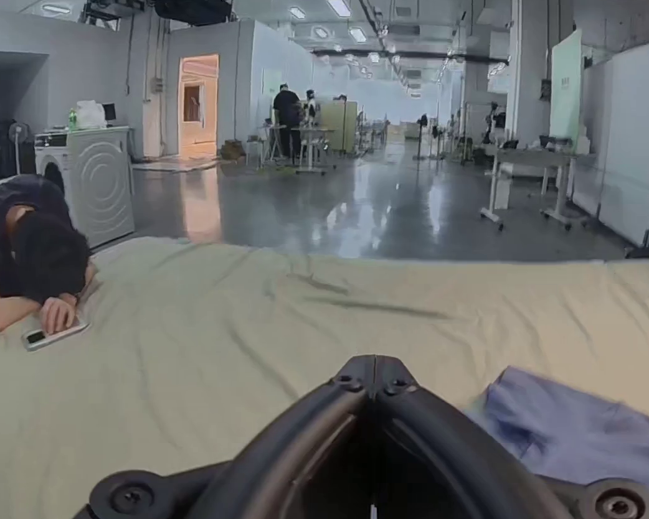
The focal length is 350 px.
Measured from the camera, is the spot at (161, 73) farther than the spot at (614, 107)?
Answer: Yes.
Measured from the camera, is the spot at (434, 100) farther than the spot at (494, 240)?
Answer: Yes.
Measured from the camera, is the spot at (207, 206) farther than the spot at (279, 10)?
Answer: No.
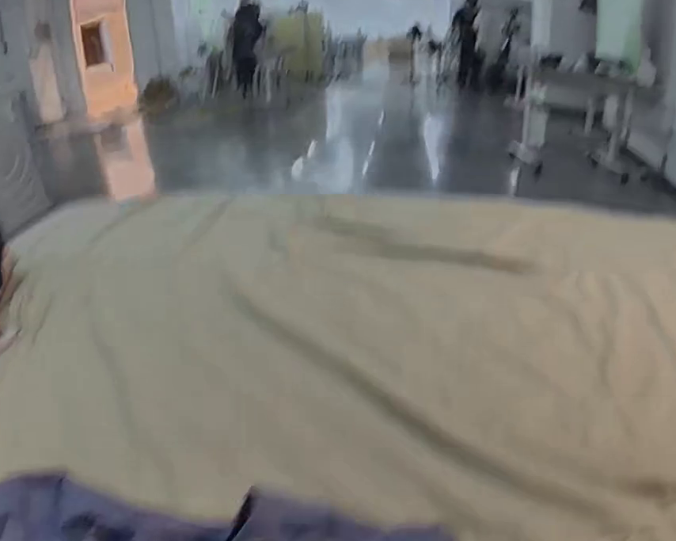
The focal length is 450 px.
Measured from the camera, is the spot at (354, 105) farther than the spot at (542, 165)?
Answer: Yes.
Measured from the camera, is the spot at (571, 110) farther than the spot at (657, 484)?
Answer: Yes.
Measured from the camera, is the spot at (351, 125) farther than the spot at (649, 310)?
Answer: Yes.
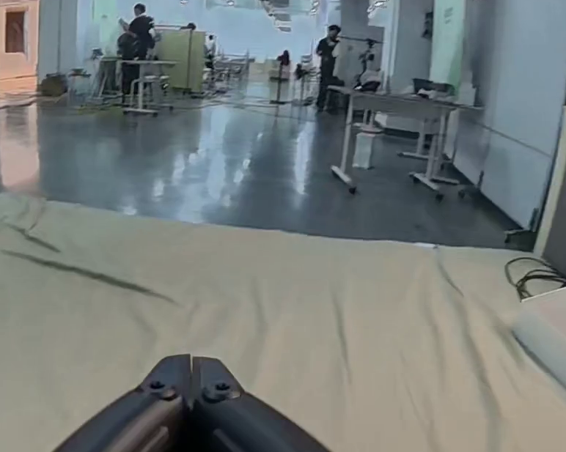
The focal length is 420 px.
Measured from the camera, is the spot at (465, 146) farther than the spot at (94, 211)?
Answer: Yes.
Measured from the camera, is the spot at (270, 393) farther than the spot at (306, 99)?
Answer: No.
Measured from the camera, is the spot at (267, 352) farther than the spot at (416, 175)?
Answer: No.
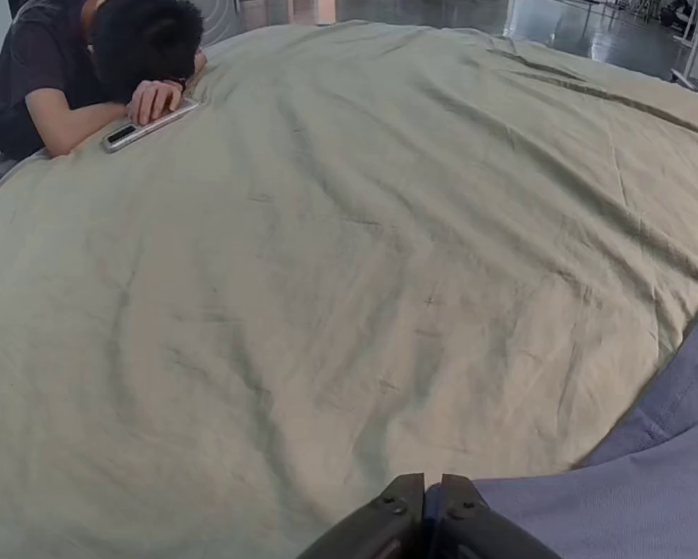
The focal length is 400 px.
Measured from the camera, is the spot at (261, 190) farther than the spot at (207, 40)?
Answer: No.
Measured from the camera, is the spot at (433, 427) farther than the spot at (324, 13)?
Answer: No.
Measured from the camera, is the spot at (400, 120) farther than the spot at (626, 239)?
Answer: Yes.
